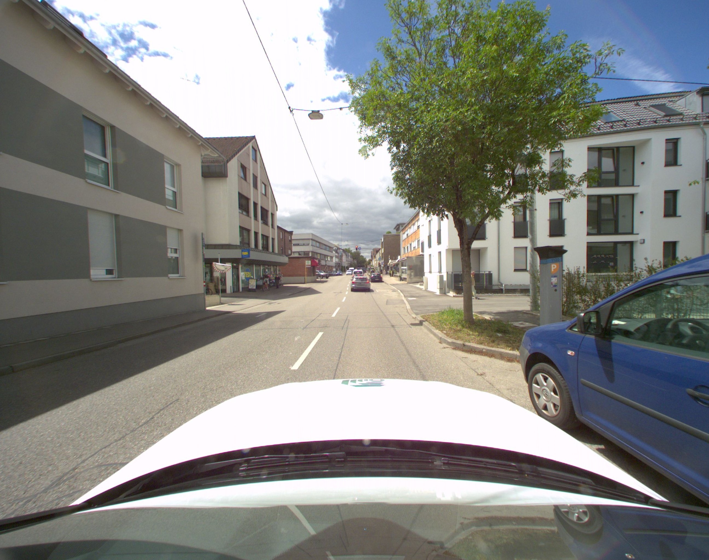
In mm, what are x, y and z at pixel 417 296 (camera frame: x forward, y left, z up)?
(18539, -4050, -1249)

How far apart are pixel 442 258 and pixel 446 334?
14030 mm

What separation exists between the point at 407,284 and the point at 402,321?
2459 cm

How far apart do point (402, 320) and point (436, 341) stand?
2943 millimetres

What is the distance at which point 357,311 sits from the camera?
11708 millimetres

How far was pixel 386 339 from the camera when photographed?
6.50m

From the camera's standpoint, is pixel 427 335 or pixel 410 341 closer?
pixel 410 341

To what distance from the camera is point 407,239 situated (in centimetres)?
4940

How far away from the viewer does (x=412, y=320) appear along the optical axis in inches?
356

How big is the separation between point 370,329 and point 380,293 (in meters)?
15.0

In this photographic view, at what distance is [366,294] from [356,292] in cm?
272

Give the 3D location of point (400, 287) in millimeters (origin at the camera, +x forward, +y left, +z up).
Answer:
(29380, -4534, -1004)

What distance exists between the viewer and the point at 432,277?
22.9 m

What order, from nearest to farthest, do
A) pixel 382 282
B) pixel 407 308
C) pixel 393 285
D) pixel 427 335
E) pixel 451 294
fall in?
pixel 427 335
pixel 407 308
pixel 451 294
pixel 393 285
pixel 382 282

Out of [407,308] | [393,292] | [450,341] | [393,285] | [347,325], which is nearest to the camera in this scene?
[450,341]

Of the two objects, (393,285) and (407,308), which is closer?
(407,308)

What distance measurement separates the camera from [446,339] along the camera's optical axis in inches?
235

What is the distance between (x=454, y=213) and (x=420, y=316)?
3878mm

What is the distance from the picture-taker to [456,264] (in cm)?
1919

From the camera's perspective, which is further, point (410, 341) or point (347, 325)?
point (347, 325)

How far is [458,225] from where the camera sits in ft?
24.7

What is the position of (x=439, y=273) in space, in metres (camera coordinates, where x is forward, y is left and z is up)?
(20.65, -6.24, 0.41)

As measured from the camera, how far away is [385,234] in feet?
236
